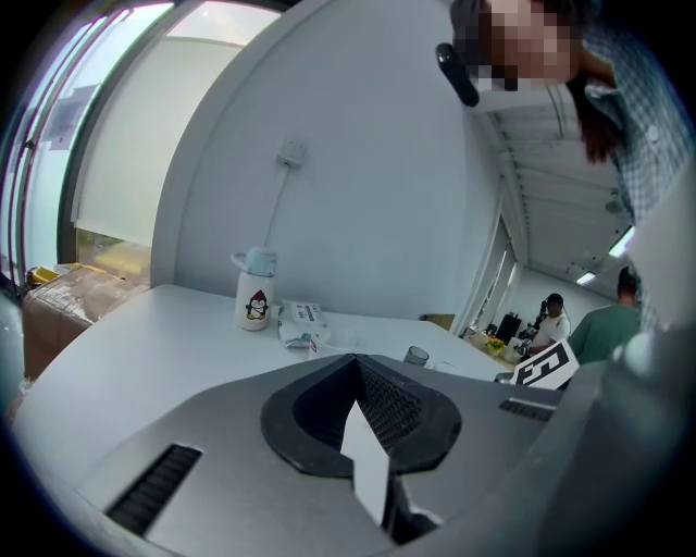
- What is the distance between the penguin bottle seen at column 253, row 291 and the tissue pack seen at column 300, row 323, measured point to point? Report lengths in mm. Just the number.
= 122
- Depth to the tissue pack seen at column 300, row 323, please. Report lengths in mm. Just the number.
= 346
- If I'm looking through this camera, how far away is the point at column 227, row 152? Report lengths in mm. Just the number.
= 368
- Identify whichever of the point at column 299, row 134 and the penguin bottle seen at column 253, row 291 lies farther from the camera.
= point at column 299, row 134
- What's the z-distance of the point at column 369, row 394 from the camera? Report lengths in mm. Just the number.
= 87
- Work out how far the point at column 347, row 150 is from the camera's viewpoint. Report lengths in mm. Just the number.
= 541
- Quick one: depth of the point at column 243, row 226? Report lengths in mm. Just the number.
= 468
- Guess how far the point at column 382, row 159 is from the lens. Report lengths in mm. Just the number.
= 615
